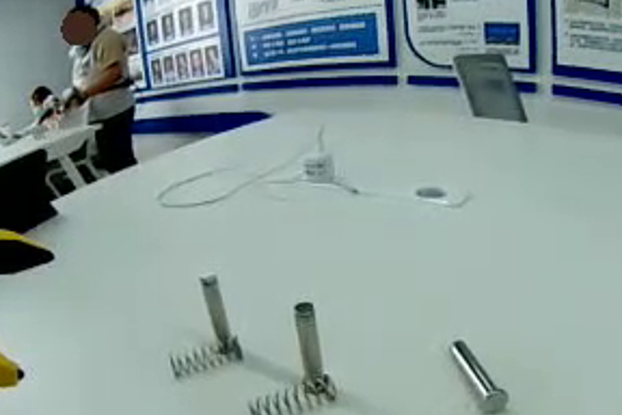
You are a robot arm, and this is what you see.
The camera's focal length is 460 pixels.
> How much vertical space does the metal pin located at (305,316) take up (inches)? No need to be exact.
2in
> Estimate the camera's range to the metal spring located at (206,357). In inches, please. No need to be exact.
12in
